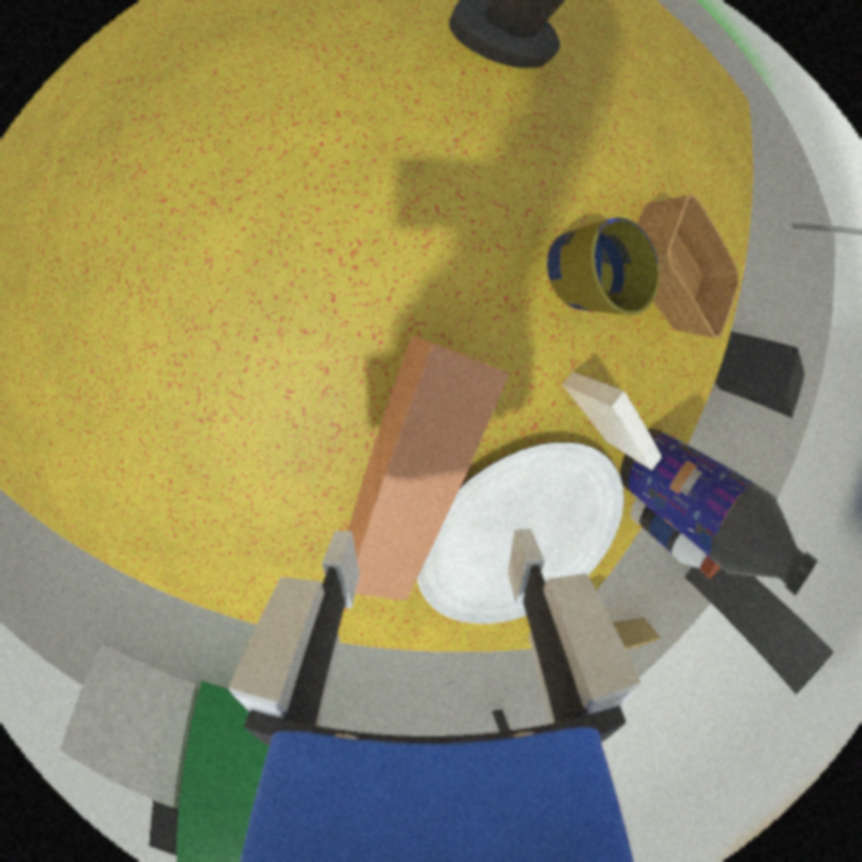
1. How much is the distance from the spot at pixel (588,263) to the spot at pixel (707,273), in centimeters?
20.1 centimeters.
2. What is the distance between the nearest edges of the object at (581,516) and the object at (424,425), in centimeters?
1.4 centimeters.
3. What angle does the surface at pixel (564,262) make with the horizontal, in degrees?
89°.
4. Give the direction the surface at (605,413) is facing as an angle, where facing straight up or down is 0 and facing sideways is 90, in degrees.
90°.
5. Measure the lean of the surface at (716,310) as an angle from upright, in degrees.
0°.
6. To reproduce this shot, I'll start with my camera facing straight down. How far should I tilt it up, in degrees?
24°.
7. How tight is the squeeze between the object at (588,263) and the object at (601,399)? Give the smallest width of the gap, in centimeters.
4.7 centimeters.
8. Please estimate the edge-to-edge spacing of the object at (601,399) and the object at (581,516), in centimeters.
1.2 centimeters.
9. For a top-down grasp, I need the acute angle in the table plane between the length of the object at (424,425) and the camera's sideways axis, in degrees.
69°.
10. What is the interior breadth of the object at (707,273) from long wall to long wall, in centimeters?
7.9 centimeters.
